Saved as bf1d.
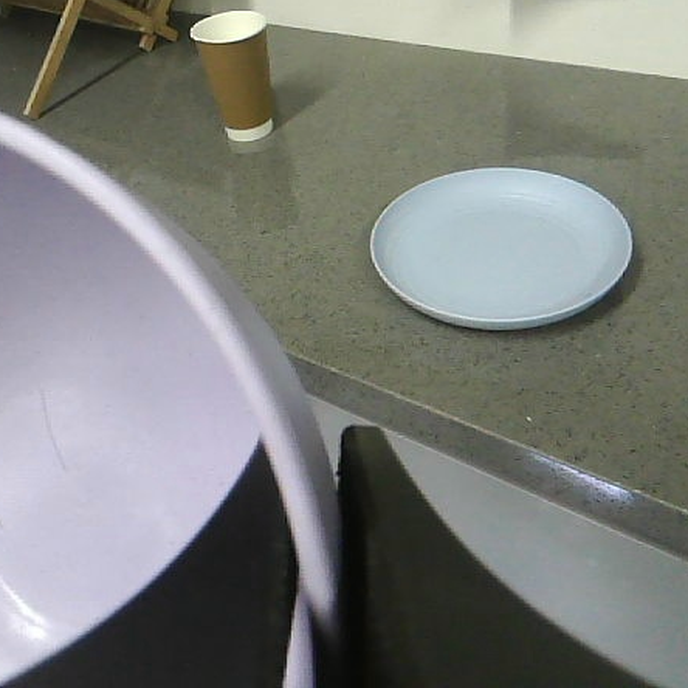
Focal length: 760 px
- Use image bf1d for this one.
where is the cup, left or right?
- Left
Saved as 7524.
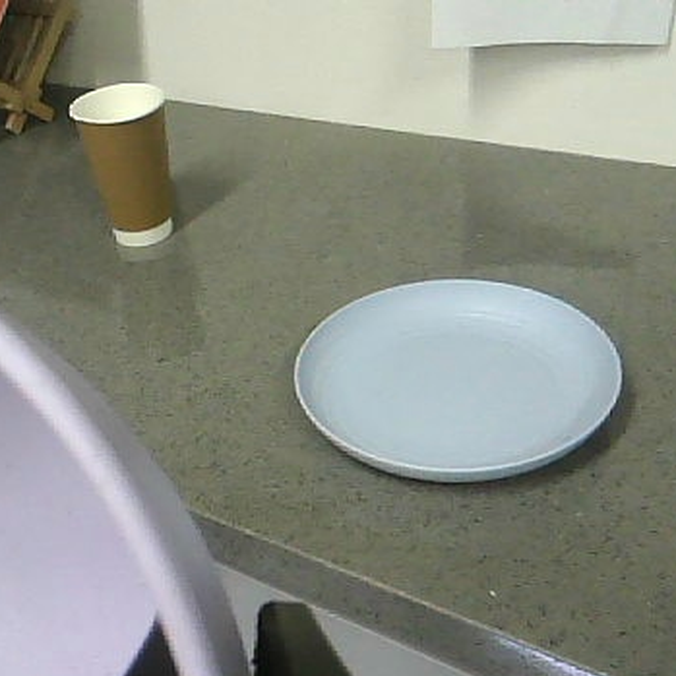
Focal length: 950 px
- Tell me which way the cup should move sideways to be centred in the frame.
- Right
